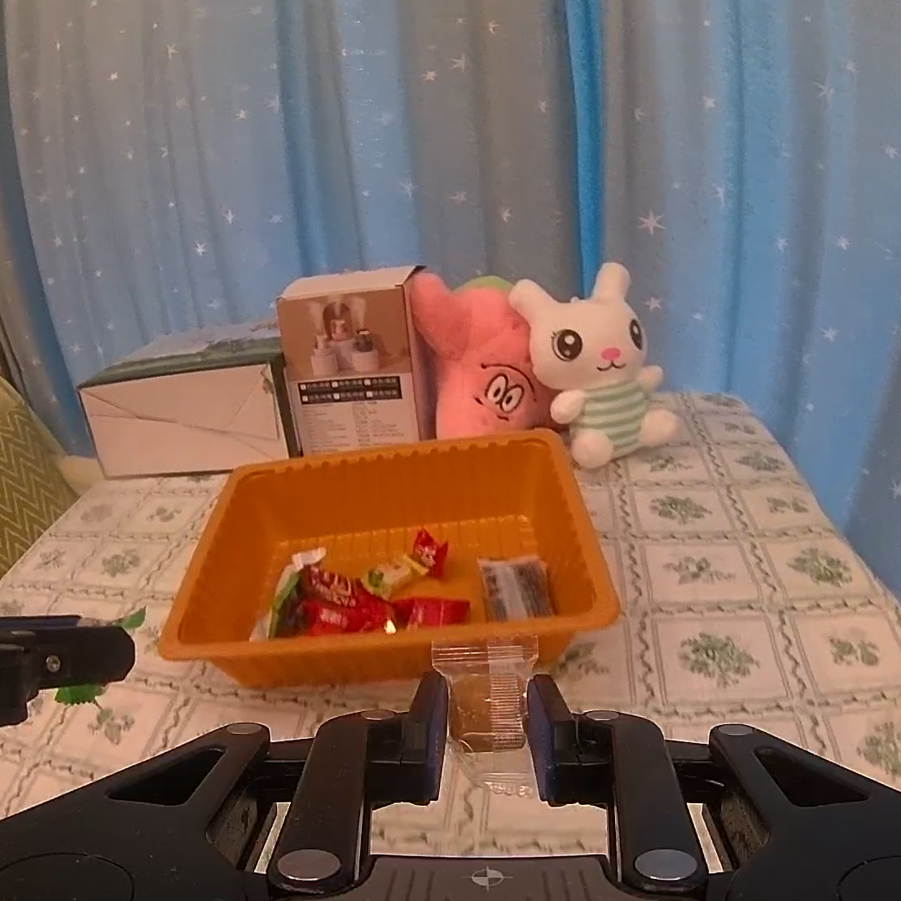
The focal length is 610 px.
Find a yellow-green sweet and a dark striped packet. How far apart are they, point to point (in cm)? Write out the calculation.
Yellow-green sweet: at (395, 575), depth ~ 44.2 cm
Dark striped packet: at (517, 587), depth ~ 40.7 cm
Difference across the image ~ 8.7 cm
Depth difference = 44.2 - 40.7 = 3.5 cm
Total distance = sqrt(difference across the image**2 + depth difference**2) = sqrt(8.7**2 + 3.5**2) = 9.4 cm
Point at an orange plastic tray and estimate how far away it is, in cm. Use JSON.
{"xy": [358, 502], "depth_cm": 49.5}
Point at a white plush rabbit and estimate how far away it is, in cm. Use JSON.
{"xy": [603, 371], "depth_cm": 54.1}
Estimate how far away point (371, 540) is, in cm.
49.8
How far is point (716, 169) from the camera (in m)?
0.573
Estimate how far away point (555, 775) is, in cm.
9.0
